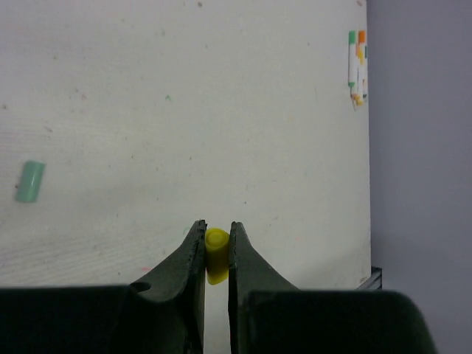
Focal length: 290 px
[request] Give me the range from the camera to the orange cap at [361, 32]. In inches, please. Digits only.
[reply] 26.6
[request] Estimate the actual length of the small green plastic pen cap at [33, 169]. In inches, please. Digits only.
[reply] 1.2
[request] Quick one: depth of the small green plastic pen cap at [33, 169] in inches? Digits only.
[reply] 8.6
